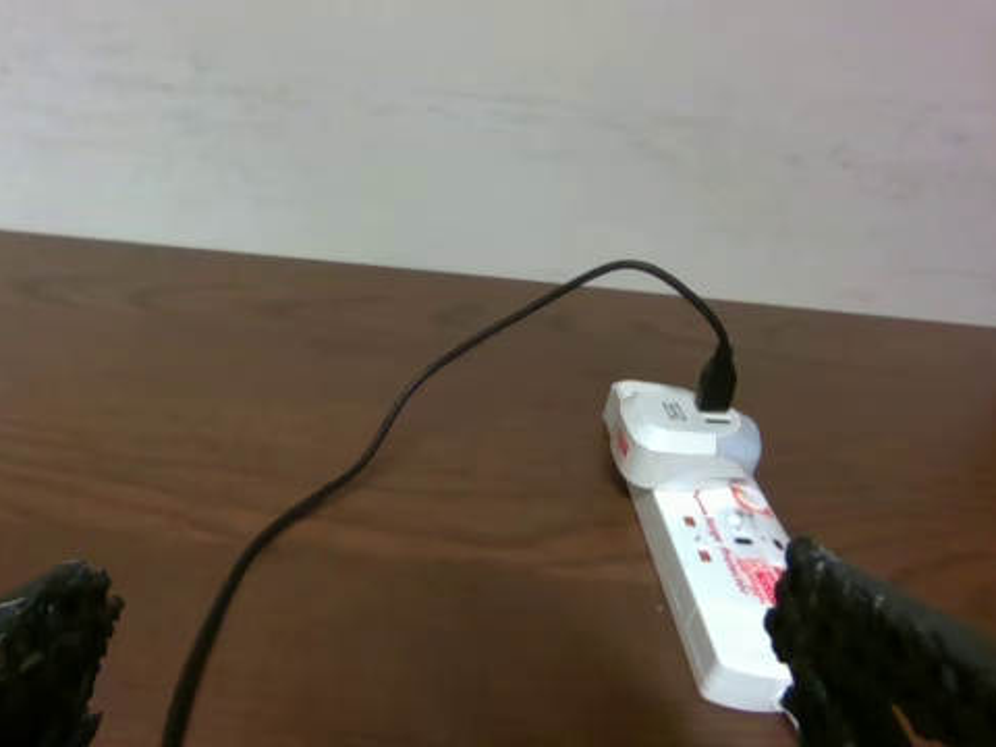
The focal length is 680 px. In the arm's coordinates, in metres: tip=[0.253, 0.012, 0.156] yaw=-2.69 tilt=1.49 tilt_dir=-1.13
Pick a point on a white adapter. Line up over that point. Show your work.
White adapter: at (675, 424)
Where the gripper would land: below the picture
Gap right in the picture ≈ 0.133 m
Gap up in the picture ≈ 0.213 m
Picture right, in the arm's axes = (cos(yaw), sin(yaw)) = (cos(-2.69), sin(-2.69)) = (-0.900, -0.436)
Picture up, in the arm's axes = (-sin(yaw), cos(yaw)) = (0.436, -0.900)
Move = gap right * picture right + gap up * picture up = 0.133 * (-0.900, -0.436) + 0.213 * (0.436, -0.900) = (-0.027, -0.250) m
Target = tip + move = (0.253, 0.012) + (-0.027, -0.250) = (0.226, -0.238) m
Distance to move = sqrt((-0.027)^2 + (-0.250)^2) = 0.251 m
Lined up before the move (within 0.02 m)? 0.251 >= 0.02, so no
